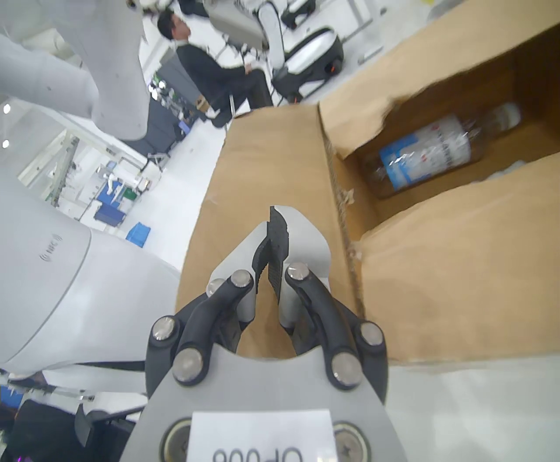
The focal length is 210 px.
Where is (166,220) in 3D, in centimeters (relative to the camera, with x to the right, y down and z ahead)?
(-156.9, -2.7, 309.0)

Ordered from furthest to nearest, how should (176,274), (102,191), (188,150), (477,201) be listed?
(102,191)
(188,150)
(176,274)
(477,201)

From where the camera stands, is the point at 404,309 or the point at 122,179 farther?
the point at 122,179

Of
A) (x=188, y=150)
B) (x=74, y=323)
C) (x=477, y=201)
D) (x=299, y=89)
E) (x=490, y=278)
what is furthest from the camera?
(x=188, y=150)

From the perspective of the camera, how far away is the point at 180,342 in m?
0.061

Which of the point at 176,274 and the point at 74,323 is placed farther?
the point at 176,274

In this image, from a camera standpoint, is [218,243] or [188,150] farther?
[188,150]

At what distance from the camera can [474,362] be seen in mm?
79

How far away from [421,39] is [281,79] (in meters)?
2.045

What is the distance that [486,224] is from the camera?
112 mm

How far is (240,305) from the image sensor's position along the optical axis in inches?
3.15

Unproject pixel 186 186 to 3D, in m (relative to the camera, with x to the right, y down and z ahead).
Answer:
(-1.335, -0.562, 3.246)

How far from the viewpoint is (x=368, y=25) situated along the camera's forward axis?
6.317 ft

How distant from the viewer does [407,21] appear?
152.1cm

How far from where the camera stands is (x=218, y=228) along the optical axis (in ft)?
0.569

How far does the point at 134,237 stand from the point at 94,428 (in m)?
3.033

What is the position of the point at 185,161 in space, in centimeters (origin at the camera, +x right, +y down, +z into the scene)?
(-168.5, -117.0, 402.4)

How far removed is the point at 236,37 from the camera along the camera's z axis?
14.5 cm

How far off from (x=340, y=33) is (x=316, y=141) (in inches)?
115.00

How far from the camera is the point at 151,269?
353mm

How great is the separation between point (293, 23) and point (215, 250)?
4.849 metres

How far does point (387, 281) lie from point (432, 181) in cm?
23.4

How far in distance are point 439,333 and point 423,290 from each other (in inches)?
0.90
